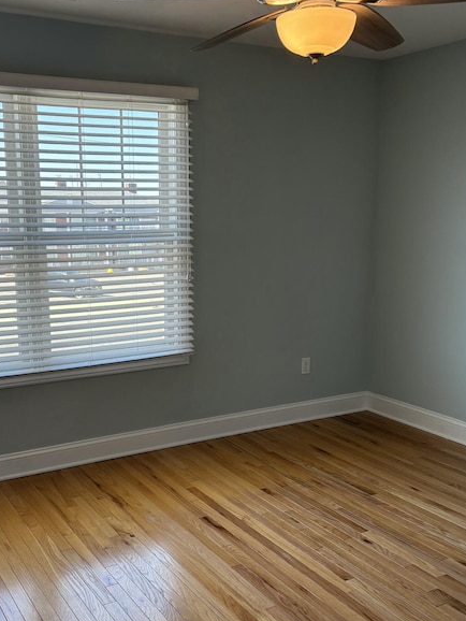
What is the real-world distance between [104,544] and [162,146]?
2222mm

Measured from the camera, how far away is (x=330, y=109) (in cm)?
449

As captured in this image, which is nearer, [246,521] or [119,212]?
[246,521]

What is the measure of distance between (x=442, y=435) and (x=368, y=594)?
205 cm

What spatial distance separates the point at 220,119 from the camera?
4.04m

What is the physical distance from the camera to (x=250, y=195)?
4209 millimetres

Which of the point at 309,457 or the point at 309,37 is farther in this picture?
the point at 309,457

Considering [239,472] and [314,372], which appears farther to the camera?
[314,372]

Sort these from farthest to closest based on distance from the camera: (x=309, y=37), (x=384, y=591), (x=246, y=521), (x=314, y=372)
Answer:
(x=314, y=372)
(x=246, y=521)
(x=384, y=591)
(x=309, y=37)

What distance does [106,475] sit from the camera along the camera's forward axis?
11.8 feet

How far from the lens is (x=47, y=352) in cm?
356

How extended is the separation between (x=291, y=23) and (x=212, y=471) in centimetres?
242

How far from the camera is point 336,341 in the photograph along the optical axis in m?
4.76

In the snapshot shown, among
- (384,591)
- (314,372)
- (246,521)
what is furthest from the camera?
(314,372)

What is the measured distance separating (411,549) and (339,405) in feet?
6.44

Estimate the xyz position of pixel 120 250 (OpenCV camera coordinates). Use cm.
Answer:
(-65, -34, 374)

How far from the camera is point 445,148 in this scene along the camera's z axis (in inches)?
168

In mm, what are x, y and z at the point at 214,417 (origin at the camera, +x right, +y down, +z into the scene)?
(-124, 700, 4247)

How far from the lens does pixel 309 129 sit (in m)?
4.42

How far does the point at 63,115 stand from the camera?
3479 mm

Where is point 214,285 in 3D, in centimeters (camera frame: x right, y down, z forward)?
(-12, -16, 413)

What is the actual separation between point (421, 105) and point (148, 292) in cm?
220

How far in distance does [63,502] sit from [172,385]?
1.06 meters
